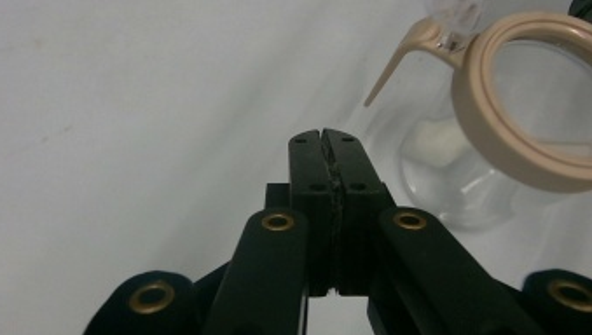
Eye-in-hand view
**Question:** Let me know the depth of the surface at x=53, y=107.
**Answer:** Around 23 cm.

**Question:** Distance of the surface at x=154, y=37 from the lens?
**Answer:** Around 25 cm.

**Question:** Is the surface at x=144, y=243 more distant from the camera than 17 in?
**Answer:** No.

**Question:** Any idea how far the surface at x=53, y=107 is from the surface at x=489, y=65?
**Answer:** Around 24 cm.

